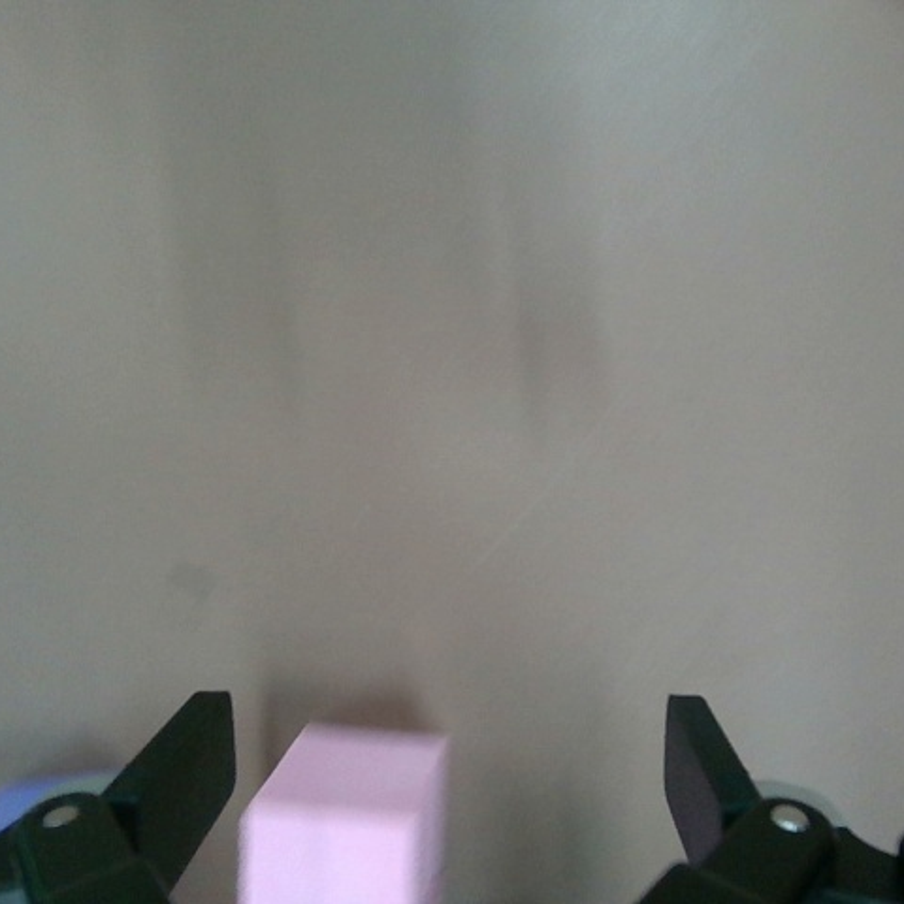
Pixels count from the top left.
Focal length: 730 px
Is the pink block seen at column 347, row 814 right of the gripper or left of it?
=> Left, I think.
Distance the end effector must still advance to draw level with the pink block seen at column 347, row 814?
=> The pink block seen at column 347, row 814 is 8.9 centimeters ahead.
